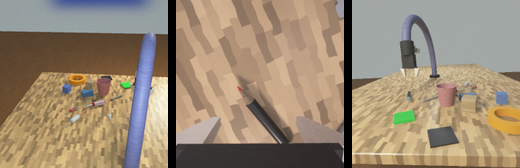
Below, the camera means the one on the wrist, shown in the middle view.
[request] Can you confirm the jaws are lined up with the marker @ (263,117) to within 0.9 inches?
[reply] No
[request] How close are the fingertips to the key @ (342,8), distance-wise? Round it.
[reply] 7 inches
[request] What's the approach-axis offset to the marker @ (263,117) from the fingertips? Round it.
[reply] 3 inches
